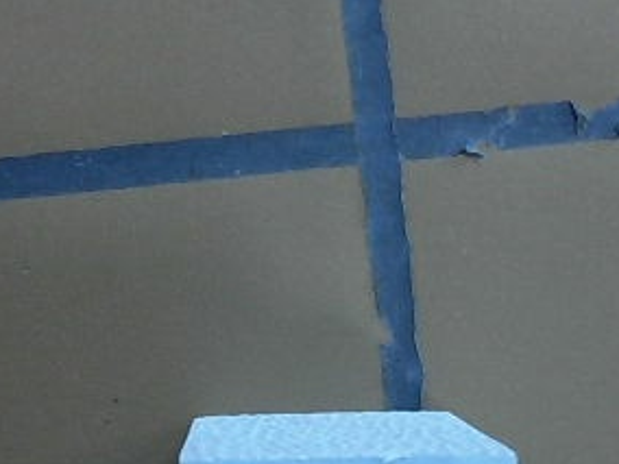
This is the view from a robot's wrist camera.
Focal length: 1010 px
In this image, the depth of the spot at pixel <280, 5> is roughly 23.5cm.
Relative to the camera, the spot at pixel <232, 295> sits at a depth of 23.1cm.
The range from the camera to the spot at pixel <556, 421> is 23.6cm.
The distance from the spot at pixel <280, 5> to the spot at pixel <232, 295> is 6.7cm.
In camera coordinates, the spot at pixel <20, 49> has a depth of 23.0cm.
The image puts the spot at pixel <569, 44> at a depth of 24.0cm.
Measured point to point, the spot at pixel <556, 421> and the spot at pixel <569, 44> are 8.8cm apart.
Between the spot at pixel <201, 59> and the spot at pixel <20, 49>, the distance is 4.1cm.
